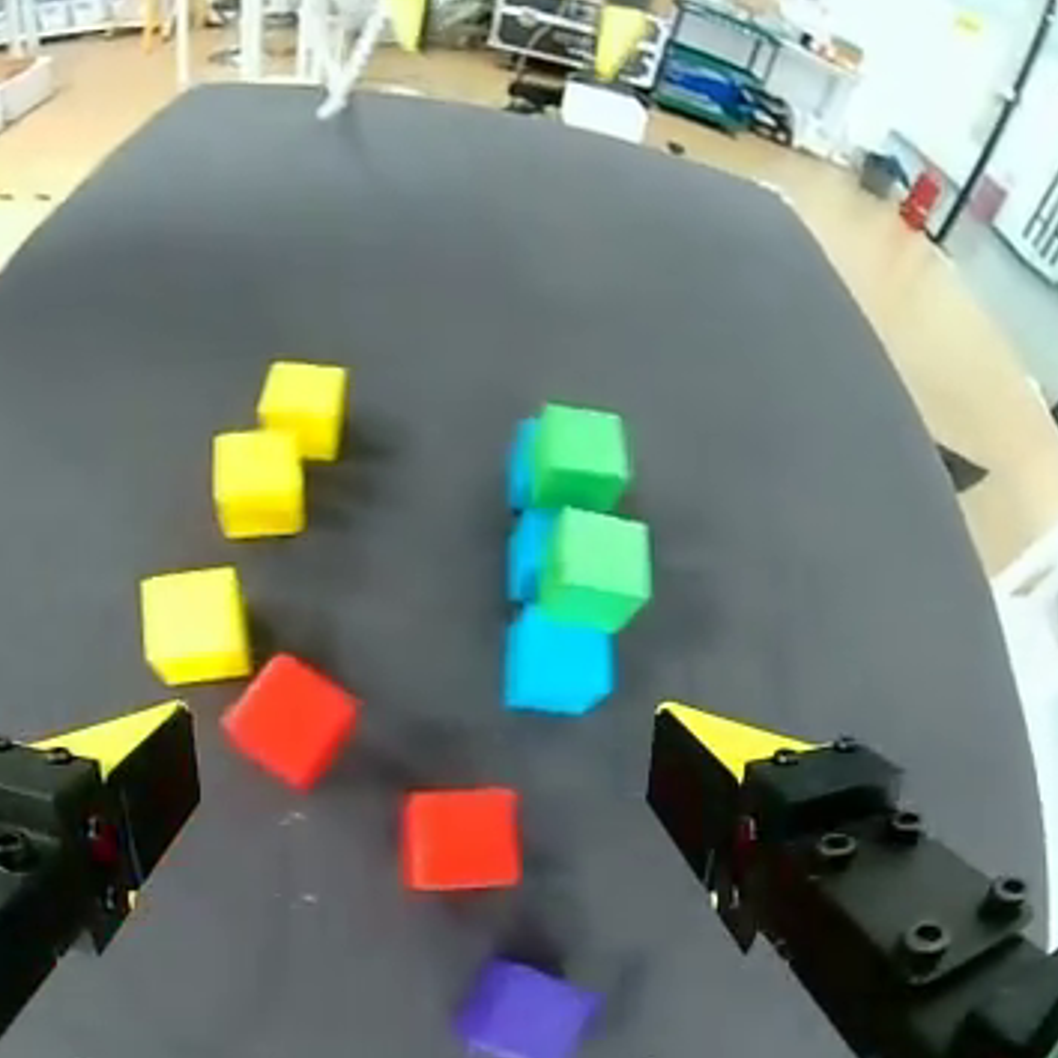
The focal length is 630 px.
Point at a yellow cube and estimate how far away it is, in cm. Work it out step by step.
Pixel: (303, 396)
Edge pixels: (258, 406), (344, 414)
Span in the image = sqrt((344 - 258)^2 + (414 - 406)^2) = 86 px
Real span: about 3.6 cm
Depth = focal length * real span / span in the image = 630 * 3.6 / 86 = 26.4 cm
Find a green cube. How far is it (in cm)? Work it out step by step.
Pixel: (596, 581)
Edge pixels: (586, 627), (611, 516)
Span in the image = sqrt((611 - 586)^2 + (627 - 516)^2) = 114 px
Real span: about 3.8 cm
Depth = focal length * real span / span in the image = 630 * 3.8 / 114 = 21.0 cm
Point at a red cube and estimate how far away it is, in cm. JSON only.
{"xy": [291, 721], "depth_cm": 17.9}
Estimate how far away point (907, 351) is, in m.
2.039
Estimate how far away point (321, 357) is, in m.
0.314
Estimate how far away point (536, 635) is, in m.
0.208
